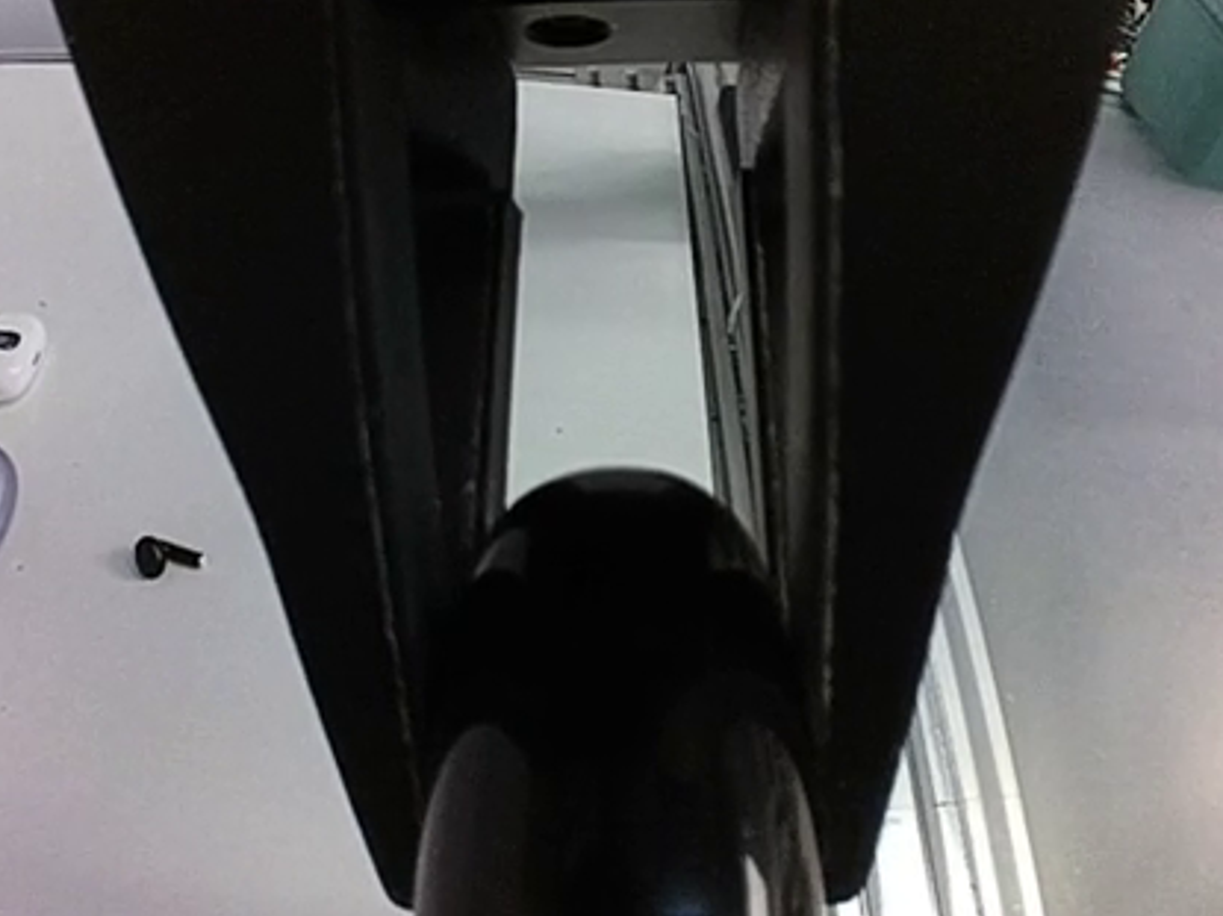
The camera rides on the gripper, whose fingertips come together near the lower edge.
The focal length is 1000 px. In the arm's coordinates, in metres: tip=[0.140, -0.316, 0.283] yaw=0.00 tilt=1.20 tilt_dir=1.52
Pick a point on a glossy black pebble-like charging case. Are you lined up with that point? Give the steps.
Glossy black pebble-like charging case: pixel (623, 781)
Spot straight below the gripper: (627, 897)
Error right in the picture ≈ -0.006 m
Error up in the picture ≈ -0.006 m (measured in the arm's xy plane; from this camera angle, the point appears above the landing spot)
Picture right, in the arm's axes = (cos(yaw), sin(yaw)) = (cos(0.00), sin(0.00)) = (1.000, 0.000)
Picture up, in the arm's axes = (-sin(yaw), cos(yaw)) = (0.000, 1.000)
Move = error right × picture right + error up × picture up = -0.006 × (1.000, 0.000) + (-0.006) × (0.000, 1.000) = (-0.006, -0.006) m
New position = tip + move = (0.140, -0.316) + (-0.006, -0.006) = (0.134, -0.322) m
Distance to move = √((-0.006)² + (-0.006)²) = 0.008 m
Lined up (within 0.02 m)? 0.008 < 0.02, so yes
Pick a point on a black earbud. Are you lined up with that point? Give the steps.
Black earbud: pixel (166, 555)
Spot straight below the gripper: (627, 897)
Error right in the picture ≈ -0.174 m
Error up in the picture ≈ 0.200 m
Picture right, in the arm's axes = (cos(yaw), sin(yaw)) = (cos(0.00), sin(0.00)) = (1.000, 0.000)
Picture up, in the arm's axes = (-sin(yaw), cos(yaw)) = (0.000, 1.000)
Move = error right × picture right + error up × picture up = -0.174 × (1.000, 0.000) + 0.200 × (0.000, 1.000) = (-0.174, 0.200) m
New position = tip + move = (0.140, -0.316) + (-0.174, 0.200) = (-0.034, -0.116) m
Distance to move = √((-0.174)² + 0.200²) = 0.265 m
Lined up (within 0.02 m)? 0.265 ≥ 0.02, so no
